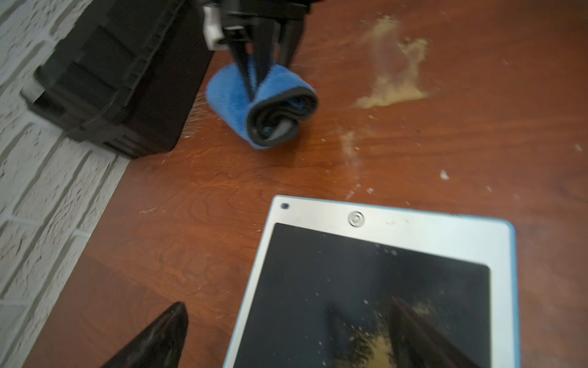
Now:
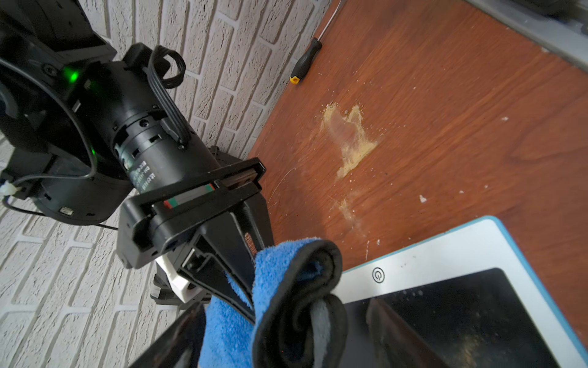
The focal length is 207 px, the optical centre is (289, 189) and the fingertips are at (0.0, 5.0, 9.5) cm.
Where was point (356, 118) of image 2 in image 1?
[415, 54]
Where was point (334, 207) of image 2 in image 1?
[334, 133]
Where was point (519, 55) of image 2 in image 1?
out of view
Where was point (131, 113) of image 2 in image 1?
out of view
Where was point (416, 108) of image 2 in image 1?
[493, 85]
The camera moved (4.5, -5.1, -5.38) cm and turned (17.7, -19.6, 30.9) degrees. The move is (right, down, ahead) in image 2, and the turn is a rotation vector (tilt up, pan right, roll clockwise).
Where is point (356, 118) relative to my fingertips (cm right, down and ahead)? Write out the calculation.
In image 1: (415, 54)
Lens distortion: small
With the camera's turn undone = (415, 54) rotated by (-17.7, 19.6, -30.9) degrees = (412, 50)
Disparity in y = 50 - 118 = -68 px
Pixels from centre = 50 - 189 = -139 px
Depth = (focal length * move down - pixels from centre * move ahead) / disparity = (207 * (-5.1) - (-139) * (-5.38)) / (-68) = (-1055.7 - 747.82) / (-68) = -1803.52 / (-68) = 26.5 cm
Right of the camera ≈ 8.6 cm
Down from the camera ≈ -8.6 cm
From the fingertips = (right, down, depth) - fingertips = (8.6, -8.6, 26.5) - (0.0, 5.0, 9.5) = (8.6, -13.6, 17.0) cm
Between the fingers? no
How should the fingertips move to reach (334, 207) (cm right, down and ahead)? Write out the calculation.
In image 1: (334, 133)
Lens distortion: small
With the camera's turn undone = (334, 133) rotated by (-17.7, 19.6, -30.9) degrees = (387, 158)
Disparity in x = 387 - 334 = 53 px
Pixels from centre = 387 - 289 = 98 px
Depth = (focal length * move right - pixels from centre * move ahead) / disparity = (207 * 4.5 - 98 * (-5.38)) / 53 = (931.5 - (-527.24)) / 53 = 1458.74 / 53 = 27.5 cm
Right of the camera = (x - centre x) * depth / focal length = (334 - 289) * 27.5 / 207 = 6.0 cm
Down from the camera = (y - centre y) * depth / focal length = (207 - 189) * 27.5 / 207 = 2.4 cm
From the fingertips = (right, down, depth) - fingertips = (6.0, 2.4, 27.5) - (0.0, 5.0, 9.5) = (6.0, -2.6, 18.0) cm
Between the fingers? no
